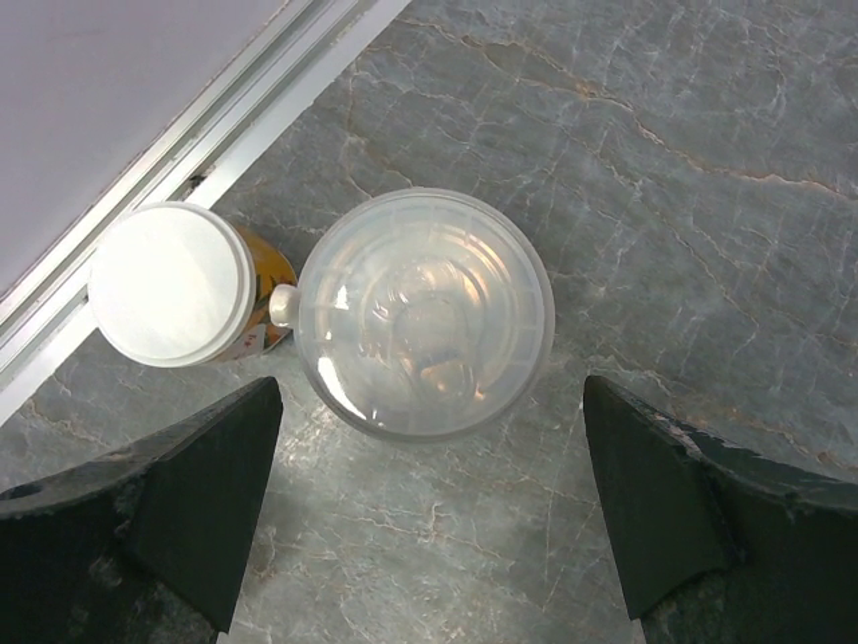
1. If you cropped inward from the right edge of this photo, which would be cut off first, the translucent white lid at (424, 334) or the white-lidded colourful can at (182, 281)?
(A) the translucent white lid
(B) the white-lidded colourful can
A
2. Which side of the translucent white lid at (424, 334) would I tap, left or right as seen in the image, to move it closer to the white-lidded colourful can at (182, 281)?
(A) left
(B) right
B
